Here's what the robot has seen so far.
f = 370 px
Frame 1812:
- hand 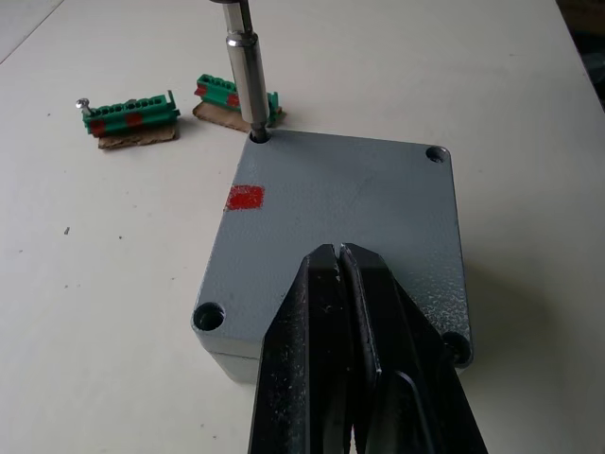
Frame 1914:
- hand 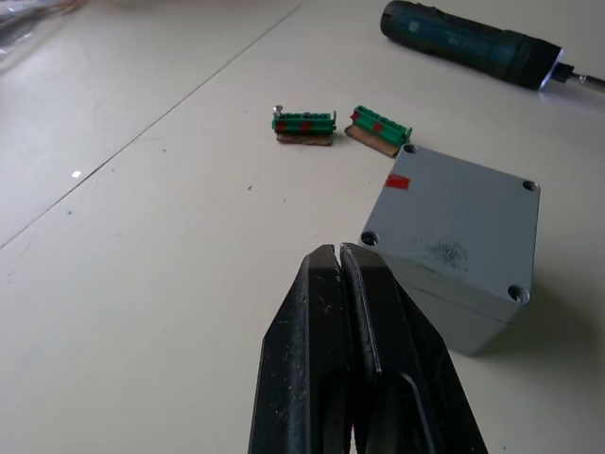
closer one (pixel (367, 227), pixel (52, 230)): pixel (367, 227)
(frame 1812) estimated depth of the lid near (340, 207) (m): 0.11
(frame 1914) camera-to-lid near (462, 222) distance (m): 0.17
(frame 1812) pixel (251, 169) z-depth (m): 0.13
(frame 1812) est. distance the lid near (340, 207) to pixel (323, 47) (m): 0.19
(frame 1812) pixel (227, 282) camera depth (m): 0.10
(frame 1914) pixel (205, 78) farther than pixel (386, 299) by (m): 0.28
